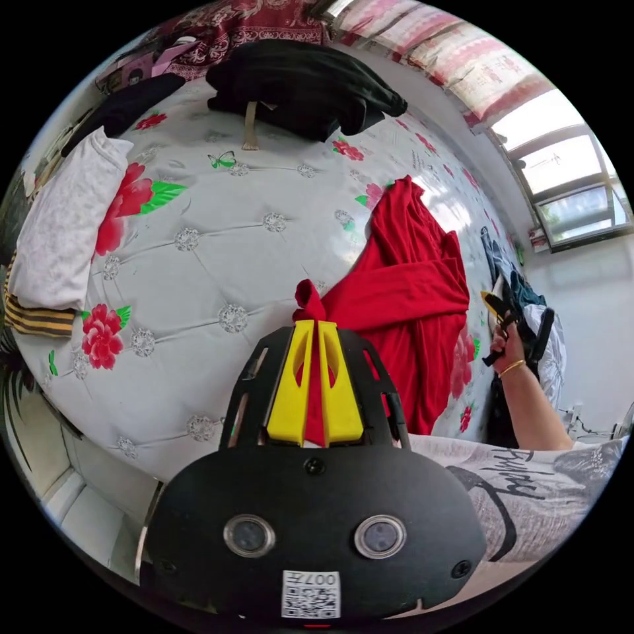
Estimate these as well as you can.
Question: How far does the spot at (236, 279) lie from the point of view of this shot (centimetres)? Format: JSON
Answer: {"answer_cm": 23.0}

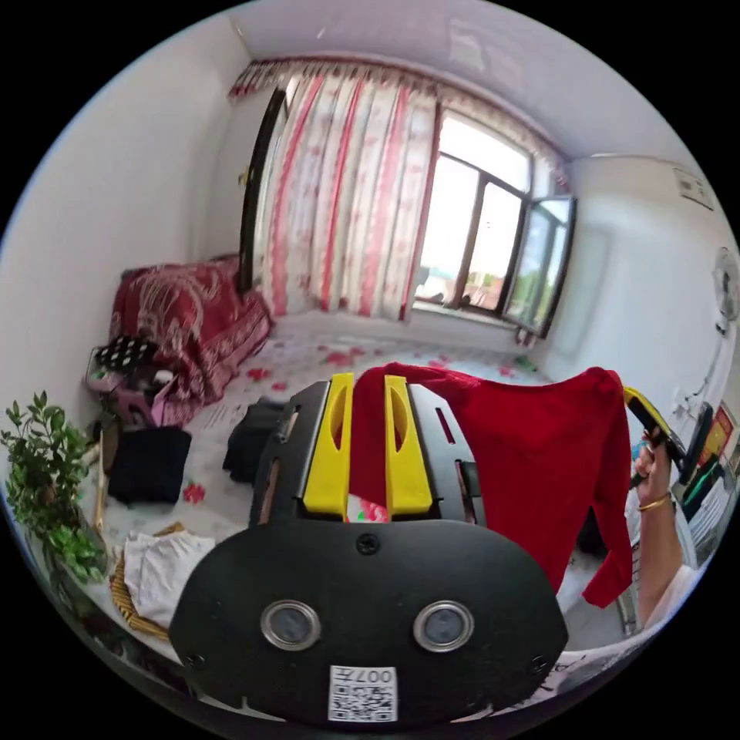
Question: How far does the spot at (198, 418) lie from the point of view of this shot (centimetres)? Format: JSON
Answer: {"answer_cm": 103.7}

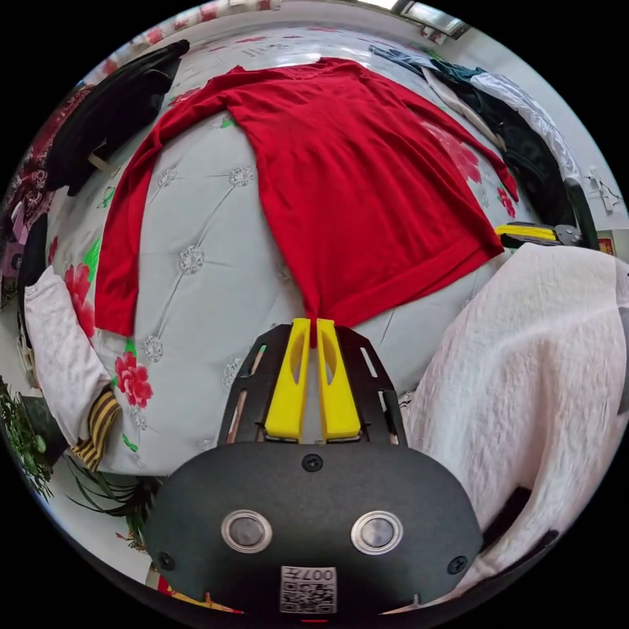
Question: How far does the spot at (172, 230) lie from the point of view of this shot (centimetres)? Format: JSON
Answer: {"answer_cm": 18.2}

